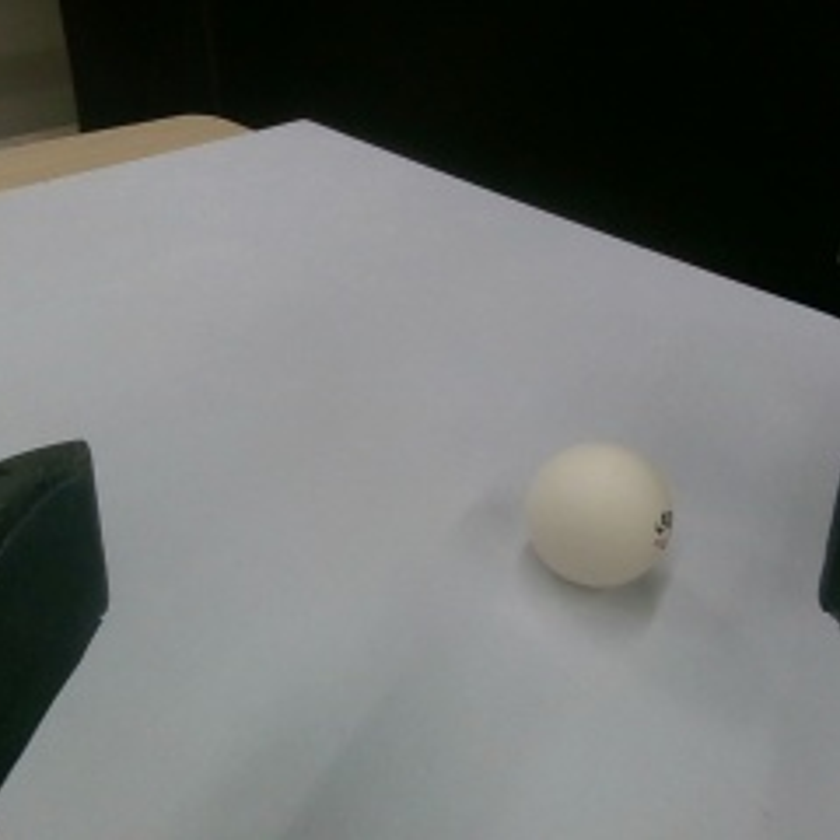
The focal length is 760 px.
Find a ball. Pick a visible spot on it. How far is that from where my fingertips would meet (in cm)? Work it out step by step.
Where the fingertips would meet: pixel (449, 471), depth ≈ 11.4 cm
Ball: pixel (596, 516), depth ≈ 19.8 cm
Forward = object depth − fingertip depth = 19.8 − 11.4 = 8.4 cm
Right of the fingertips ≈ 4.5 cm
Down from the fingertips ≈ 1.7 cm
Distance = √(forward² + right² + down²) = √(8.4² + 4.5² + 1.7²) = 9.7 cm
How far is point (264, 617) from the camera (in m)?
0.199
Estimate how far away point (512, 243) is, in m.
0.408
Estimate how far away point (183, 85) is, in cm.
124.8
